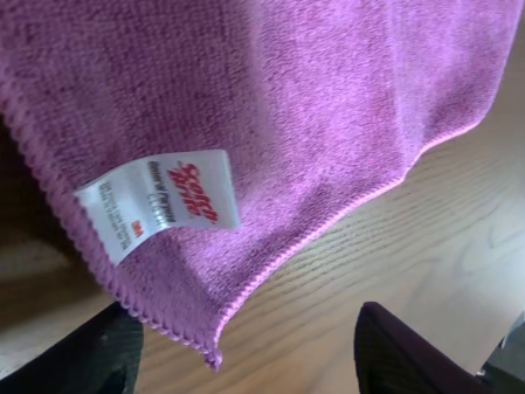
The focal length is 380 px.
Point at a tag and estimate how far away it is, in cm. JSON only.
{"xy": [166, 191], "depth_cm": 8.5}
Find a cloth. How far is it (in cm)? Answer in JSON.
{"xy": [315, 71], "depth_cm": 12.2}
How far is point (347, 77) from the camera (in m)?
0.132
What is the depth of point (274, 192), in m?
0.120
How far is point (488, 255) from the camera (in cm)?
39.1
